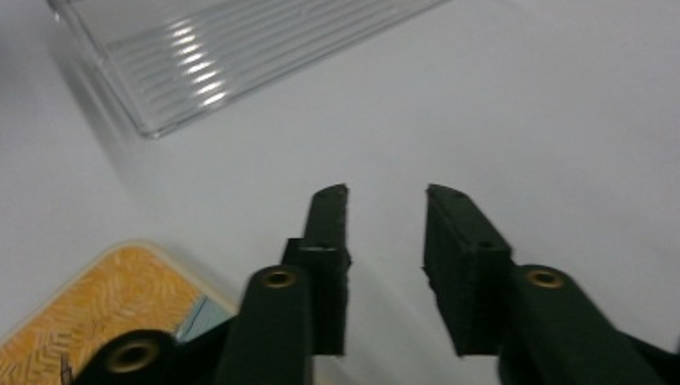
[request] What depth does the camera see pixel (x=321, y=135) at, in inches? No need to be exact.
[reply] I'd estimate 8 in.
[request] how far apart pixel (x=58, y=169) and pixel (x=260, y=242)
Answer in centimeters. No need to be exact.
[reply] That's roughly 11 cm.
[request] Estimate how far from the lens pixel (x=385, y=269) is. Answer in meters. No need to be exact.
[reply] It's roughly 0.15 m from the lens.
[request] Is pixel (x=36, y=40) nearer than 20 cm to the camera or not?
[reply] no
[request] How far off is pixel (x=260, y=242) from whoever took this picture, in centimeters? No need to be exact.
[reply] 16 cm.
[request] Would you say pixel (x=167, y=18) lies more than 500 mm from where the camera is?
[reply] no
